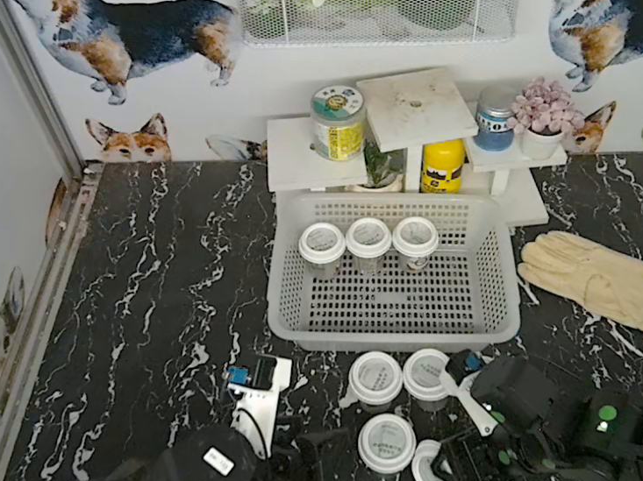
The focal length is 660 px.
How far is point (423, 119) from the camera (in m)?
0.98
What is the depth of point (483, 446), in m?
0.71
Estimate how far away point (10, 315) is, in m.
1.05
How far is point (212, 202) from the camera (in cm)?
118.7
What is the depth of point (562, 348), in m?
0.99
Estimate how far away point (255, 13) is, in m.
0.89
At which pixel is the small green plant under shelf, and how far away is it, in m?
(383, 167), 1.119 m
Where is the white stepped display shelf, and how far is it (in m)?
(404, 113), 0.987 m
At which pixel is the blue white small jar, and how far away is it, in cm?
(494, 131), 99.8 cm
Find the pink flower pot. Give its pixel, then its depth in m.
(541, 113), 0.943 m
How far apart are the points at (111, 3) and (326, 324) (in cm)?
60.4
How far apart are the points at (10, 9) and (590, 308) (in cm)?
101.1
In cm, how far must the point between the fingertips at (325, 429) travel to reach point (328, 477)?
7.0
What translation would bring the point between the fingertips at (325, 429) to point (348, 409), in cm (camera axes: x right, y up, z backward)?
2.0, -4.8, -23.4
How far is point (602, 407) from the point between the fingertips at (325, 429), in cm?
28.0
